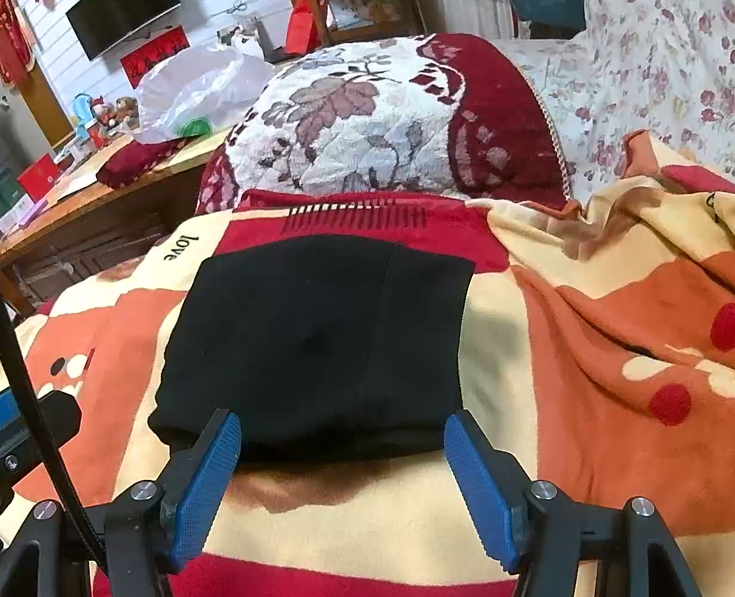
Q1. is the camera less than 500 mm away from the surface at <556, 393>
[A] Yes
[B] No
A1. A

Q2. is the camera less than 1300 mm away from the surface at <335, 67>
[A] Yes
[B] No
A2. A

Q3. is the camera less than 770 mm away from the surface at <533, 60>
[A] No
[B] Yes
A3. B

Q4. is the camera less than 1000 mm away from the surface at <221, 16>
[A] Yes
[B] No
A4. B

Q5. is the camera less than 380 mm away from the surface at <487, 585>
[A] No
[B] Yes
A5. B

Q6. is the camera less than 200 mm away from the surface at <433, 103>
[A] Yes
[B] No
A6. B

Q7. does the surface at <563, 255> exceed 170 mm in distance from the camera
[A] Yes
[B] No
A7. A

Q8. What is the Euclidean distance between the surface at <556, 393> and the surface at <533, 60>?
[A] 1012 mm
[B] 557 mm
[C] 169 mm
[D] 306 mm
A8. B

